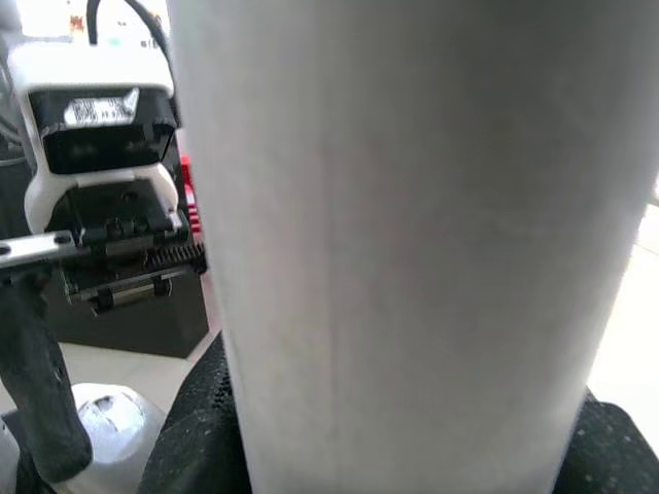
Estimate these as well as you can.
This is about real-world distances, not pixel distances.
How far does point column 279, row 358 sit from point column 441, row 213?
about 0.031 meters

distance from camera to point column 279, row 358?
about 0.060 meters

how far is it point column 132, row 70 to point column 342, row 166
about 0.117 meters

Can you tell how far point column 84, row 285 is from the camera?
about 0.164 meters

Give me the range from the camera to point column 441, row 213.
about 0.048 meters

